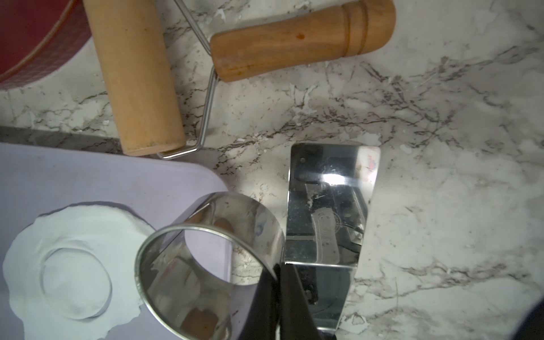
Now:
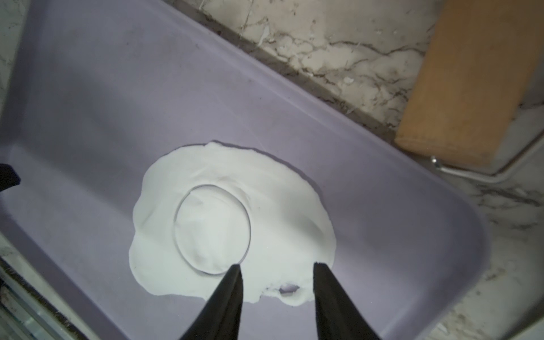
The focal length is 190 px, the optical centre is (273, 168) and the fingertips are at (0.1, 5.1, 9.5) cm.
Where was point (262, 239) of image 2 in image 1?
[114, 266]
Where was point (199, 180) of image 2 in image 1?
[42, 251]
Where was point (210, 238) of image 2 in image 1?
[78, 289]
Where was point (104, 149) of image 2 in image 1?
out of view
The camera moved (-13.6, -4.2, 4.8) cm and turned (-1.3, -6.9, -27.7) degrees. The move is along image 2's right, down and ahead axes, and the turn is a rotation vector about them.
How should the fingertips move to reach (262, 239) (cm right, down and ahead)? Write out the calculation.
Same point in image 1: (114, 266)
Lens distortion: small
With the camera's turn undone = (114, 266) rotated by (1.3, 6.9, 27.7) degrees = (127, 181)
Shift in x = 127 − 262 = -135 px
Pixels from centre = 127 − 273 = -146 px
Depth = (focal length × move right − pixels from centre × move ahead) ÷ shift = (190 × (-13.6) − (-146) × 4.8) ÷ (-135) = (-2584 − (-700.8)) ÷ (-135) = -1883.2 ÷ (-135) = 13.9 cm
Right of the camera ≈ -0.8 cm
Down from the camera ≈ 4.8 cm
From the fingertips = (right, down, depth) − fingertips = (-0.8, 4.8, 13.9) − (0.1, 5.1, 9.5) = (-0.9, -0.3, 4.4) cm
Would closing now pinch that exact spot? no
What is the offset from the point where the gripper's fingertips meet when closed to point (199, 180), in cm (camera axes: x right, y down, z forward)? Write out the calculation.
Same point in image 1: (42, 251)
Lens distortion: small
With the camera's turn undone = (42, 251) rotated by (1.3, 6.9, 27.7) degrees = (83, 140)
Shift in x = 83 − 199 = -116 px
Pixels from centre = 83 − 273 = -190 px
Depth = (focal length × move right − pixels from centre × move ahead) ÷ shift = (190 × (-13.6) − (-190) × 4.8) ÷ (-116) = (-2584 − (-912)) ÷ (-116) = -1672 ÷ (-116) = 14.4 cm
Right of the camera = (x − centre x) × depth ÷ focal length = (199 − 273) × 14.4 ÷ 190 = -5.6 cm
Down from the camera = (y − centre y) × depth ÷ focal length = (180 − 168) × 14.4 ÷ 190 = 0.9 cm
From the fingertips = (right, down, depth) − fingertips = (-5.6, 0.9, 14.4) − (0.1, 5.1, 9.5) = (-5.7, -4.2, 4.9) cm
Would closing now pinch that exact spot? no
